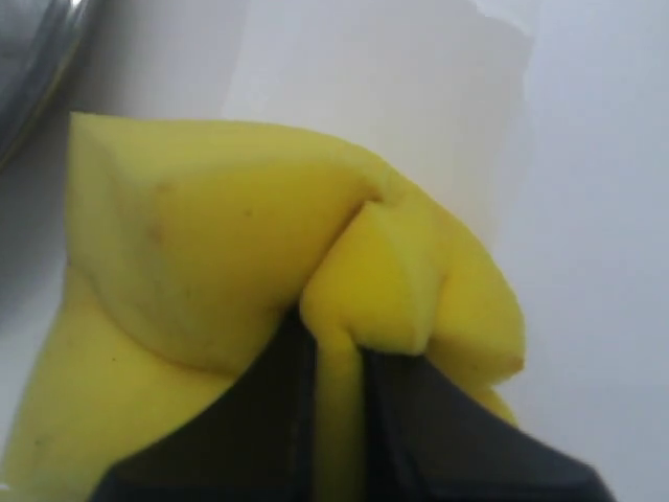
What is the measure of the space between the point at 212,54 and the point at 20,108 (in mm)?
50

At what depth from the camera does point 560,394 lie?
0.114 meters

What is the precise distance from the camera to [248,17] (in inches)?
4.72

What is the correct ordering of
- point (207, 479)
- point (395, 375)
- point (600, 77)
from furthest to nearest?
1. point (600, 77)
2. point (395, 375)
3. point (207, 479)

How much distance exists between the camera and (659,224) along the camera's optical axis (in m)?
0.111

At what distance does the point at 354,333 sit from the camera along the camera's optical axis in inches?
3.91

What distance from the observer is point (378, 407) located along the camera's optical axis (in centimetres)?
7.8

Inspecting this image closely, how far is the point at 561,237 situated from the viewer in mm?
113

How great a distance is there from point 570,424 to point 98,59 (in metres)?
0.137

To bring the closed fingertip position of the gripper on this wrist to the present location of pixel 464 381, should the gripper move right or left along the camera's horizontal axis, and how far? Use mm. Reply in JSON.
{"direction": "right", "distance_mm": 26}

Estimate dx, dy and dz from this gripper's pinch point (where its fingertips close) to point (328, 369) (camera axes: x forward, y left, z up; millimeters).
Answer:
(-21, 2, 5)

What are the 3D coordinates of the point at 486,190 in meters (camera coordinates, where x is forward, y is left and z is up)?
(0.114, -0.034, 0.008)

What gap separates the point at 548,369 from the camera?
0.114m

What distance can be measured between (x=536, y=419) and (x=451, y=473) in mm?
72

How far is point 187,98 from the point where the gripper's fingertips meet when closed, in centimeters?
7.2

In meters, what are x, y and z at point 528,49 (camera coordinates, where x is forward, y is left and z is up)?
(0.112, -0.042, 0.038)

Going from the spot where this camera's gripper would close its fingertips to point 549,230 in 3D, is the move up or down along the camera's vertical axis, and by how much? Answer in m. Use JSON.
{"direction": "up", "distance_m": 0.031}

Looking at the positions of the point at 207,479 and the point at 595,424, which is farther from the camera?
the point at 595,424

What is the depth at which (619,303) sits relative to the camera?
11.3cm

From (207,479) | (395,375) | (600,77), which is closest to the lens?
(207,479)

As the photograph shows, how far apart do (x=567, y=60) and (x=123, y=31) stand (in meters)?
0.101

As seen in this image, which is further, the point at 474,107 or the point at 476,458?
the point at 474,107

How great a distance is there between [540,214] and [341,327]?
51 millimetres

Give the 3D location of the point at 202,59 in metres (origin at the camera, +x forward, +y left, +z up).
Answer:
(0.121, 0.030, 0.039)

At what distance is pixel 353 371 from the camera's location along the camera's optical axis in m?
0.098

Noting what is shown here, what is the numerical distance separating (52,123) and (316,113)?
0.064m

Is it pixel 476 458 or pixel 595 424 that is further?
pixel 595 424
